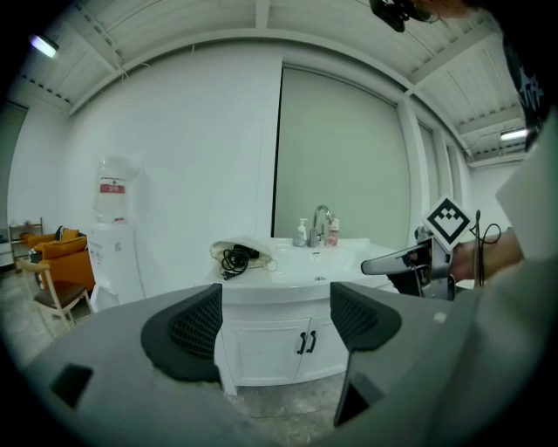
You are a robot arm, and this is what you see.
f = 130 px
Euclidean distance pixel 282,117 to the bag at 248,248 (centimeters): 111.7
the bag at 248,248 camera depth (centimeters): 51.5
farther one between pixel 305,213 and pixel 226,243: pixel 305,213
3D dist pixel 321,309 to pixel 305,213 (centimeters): 72.5
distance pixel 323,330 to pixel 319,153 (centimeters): 116.8
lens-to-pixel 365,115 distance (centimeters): 108.5
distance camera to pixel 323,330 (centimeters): 38.4
